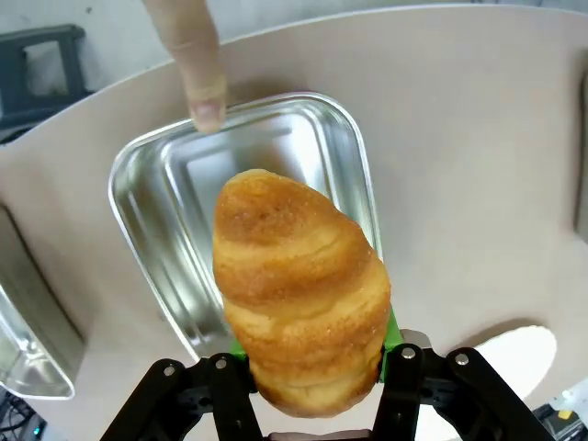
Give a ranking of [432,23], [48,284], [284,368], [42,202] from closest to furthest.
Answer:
[284,368], [432,23], [42,202], [48,284]

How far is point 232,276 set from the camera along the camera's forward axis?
0.091 metres

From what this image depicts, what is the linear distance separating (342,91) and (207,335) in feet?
0.627

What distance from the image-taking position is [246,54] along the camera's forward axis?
0.177 metres

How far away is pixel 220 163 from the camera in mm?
196

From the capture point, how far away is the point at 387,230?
23.1cm

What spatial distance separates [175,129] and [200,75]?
1.31 inches

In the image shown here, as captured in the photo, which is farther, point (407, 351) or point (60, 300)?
point (60, 300)

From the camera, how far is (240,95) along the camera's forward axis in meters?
0.188

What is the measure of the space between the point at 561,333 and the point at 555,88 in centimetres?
30.8

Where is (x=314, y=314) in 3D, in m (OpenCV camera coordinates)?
(0.006, 0.025, 0.090)

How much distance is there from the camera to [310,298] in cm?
9.0

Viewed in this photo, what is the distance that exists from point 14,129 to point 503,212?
3.090 ft

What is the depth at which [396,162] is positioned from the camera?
0.211m

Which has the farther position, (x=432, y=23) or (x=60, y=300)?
(x=60, y=300)

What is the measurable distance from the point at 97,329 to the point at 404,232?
0.897 feet

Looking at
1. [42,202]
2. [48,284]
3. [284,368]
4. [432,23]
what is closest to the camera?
[284,368]

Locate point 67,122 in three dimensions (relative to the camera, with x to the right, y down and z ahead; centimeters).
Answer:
(-15.2, -6.9, 18.0)

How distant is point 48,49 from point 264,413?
1168 millimetres

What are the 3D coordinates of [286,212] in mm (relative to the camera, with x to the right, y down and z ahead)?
(-2, -3, 89)

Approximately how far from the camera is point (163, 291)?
0.182m

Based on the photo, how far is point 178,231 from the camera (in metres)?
0.209

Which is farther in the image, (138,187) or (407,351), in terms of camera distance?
(138,187)
